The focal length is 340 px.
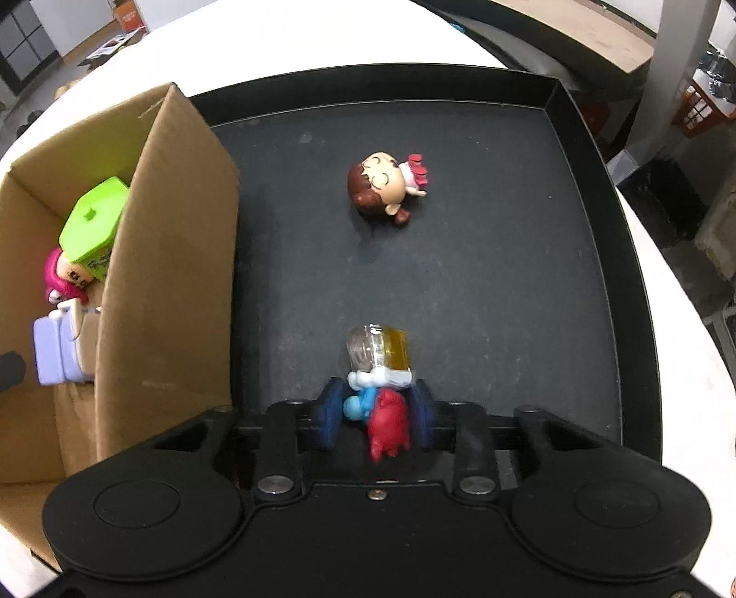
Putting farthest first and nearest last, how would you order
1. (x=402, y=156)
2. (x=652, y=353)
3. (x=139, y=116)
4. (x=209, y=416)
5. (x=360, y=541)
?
(x=402, y=156), (x=652, y=353), (x=139, y=116), (x=209, y=416), (x=360, y=541)

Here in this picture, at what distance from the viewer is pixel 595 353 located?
0.170m

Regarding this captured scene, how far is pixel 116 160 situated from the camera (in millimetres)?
135

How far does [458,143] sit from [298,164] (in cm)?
10.7

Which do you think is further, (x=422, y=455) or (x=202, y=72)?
(x=202, y=72)

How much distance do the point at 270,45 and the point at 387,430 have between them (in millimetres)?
353

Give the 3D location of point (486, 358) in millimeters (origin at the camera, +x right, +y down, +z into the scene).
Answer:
(56, 28, 169)

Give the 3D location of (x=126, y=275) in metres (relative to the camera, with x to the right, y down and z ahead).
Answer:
(-0.077, -0.009, 0.084)

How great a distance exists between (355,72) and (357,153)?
62 mm

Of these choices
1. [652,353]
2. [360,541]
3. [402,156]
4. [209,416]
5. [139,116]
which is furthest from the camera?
[402,156]

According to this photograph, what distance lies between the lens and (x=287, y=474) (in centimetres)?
6.0

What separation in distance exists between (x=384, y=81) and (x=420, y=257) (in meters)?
0.132

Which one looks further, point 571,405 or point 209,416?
point 571,405

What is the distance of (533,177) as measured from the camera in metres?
0.200

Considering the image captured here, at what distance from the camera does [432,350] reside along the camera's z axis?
0.171 metres

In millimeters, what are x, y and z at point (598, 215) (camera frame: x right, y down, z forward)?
(142, -57, 182)

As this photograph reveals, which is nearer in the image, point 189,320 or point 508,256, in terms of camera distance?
point 189,320

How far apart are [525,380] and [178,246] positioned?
0.570 ft

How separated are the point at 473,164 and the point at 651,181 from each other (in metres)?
0.479

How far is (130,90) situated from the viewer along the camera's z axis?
25.6 cm

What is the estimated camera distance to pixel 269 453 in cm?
6.8

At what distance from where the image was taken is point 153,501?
0.143 feet

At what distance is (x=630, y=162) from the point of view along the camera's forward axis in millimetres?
414
